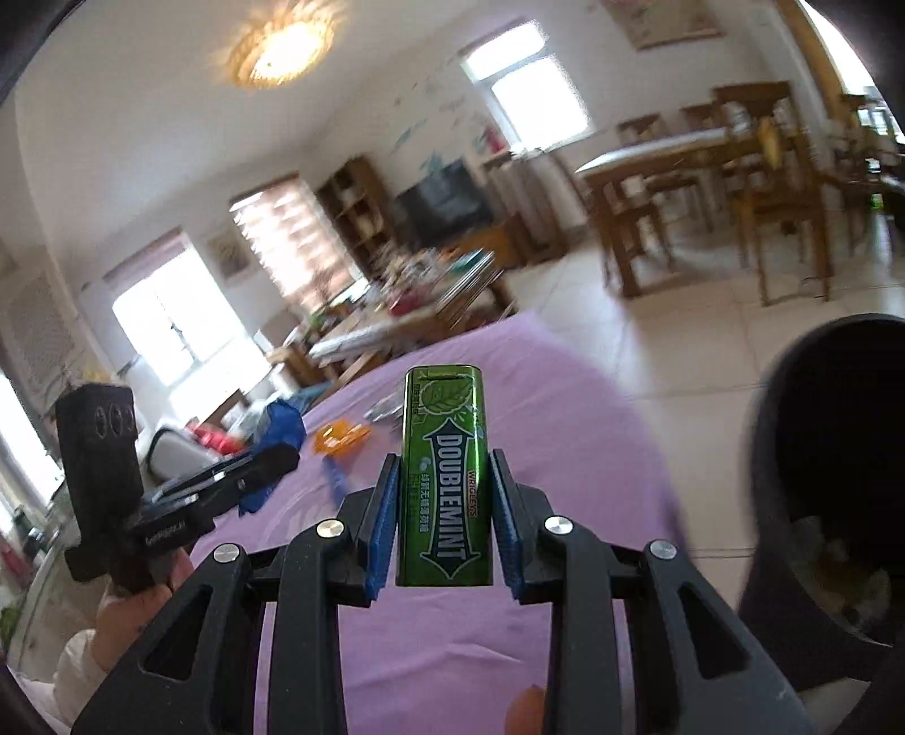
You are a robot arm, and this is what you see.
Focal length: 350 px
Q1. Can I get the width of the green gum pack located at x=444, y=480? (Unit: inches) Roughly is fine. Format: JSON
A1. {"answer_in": 1}

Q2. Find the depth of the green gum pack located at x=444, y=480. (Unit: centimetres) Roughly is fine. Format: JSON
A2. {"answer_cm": 11}

